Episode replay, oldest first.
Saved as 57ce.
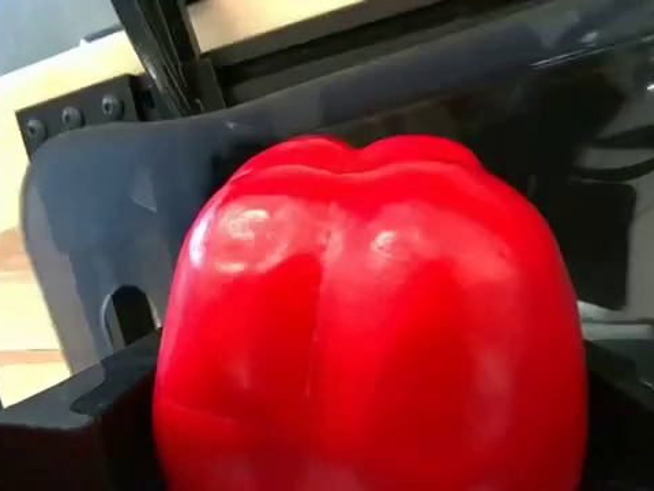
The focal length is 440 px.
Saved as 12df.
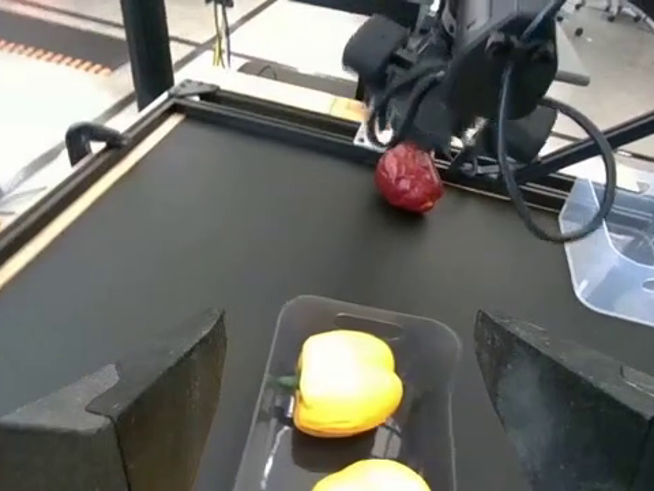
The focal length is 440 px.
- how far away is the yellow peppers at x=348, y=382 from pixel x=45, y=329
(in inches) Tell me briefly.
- Just about 11.0 inches.
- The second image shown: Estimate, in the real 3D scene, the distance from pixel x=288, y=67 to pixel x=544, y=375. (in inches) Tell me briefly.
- The distance is about 118.4 inches.
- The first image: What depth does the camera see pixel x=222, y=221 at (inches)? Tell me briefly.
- Somewhere near 2.7 inches.
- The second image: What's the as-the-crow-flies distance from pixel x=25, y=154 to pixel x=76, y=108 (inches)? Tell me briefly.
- About 18.0 inches apart.
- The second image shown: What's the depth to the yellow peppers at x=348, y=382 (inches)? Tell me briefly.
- Close to 12.2 inches.
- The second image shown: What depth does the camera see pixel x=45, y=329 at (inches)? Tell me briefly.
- Somewhere near 15.2 inches.
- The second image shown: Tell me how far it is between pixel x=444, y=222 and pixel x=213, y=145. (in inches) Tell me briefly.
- That's roughly 13.3 inches.
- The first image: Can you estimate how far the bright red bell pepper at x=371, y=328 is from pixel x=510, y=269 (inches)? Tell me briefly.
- 0.8 inches
